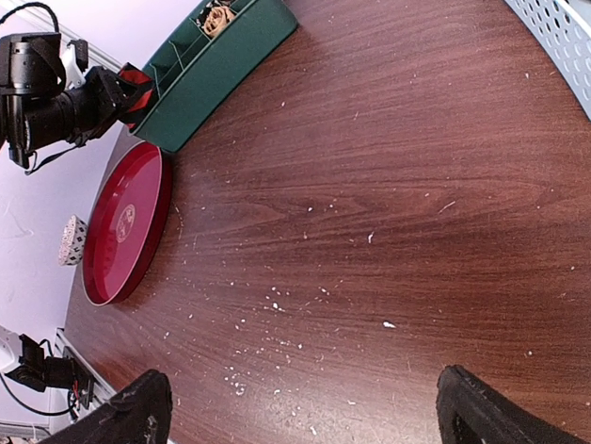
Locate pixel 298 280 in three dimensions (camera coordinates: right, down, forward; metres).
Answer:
(0.003, 0.050, 0.270)

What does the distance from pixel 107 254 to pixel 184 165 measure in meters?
0.248

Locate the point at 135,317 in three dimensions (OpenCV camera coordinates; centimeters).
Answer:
(-23.1, 13.7, 40.7)

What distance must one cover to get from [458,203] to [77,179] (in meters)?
0.834

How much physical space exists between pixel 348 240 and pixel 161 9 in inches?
27.42

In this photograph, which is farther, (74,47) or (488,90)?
(74,47)

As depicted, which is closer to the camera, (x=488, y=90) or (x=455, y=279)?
(x=455, y=279)

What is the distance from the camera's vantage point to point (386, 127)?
0.268 meters

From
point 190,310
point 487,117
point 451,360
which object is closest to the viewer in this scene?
point 451,360

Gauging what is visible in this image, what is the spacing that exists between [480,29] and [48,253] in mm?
919

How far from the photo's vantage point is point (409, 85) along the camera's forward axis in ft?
0.878

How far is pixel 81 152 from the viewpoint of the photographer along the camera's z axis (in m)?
0.692

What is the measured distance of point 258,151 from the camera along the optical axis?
359 millimetres

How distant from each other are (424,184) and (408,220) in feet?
0.101

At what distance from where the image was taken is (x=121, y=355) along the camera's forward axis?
1.313 ft

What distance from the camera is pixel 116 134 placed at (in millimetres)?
768

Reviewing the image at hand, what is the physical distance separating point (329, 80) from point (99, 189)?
0.659 m

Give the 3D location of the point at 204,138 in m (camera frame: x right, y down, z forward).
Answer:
(-0.133, -0.122, 0.444)

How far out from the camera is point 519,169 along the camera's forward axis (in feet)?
0.620

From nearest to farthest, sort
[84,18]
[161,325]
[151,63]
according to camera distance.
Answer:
1. [161,325]
2. [151,63]
3. [84,18]

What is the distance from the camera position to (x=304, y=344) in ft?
0.803

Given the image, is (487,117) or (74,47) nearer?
(487,117)

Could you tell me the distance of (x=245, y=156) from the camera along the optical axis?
37.0cm
